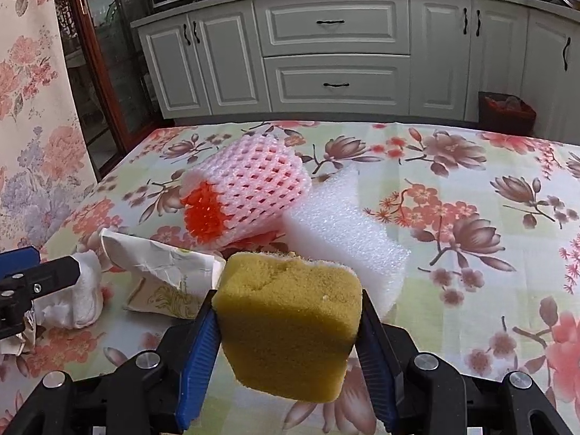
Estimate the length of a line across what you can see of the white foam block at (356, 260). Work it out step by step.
Physical size ≈ 9.2 cm
Endpoints: (311, 190), (389, 310)
Size in pixels = √((389 − 311)² + (310 − 190)²) = 143 px
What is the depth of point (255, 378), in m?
0.124
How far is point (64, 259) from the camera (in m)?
0.168
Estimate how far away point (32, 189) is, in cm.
52.5
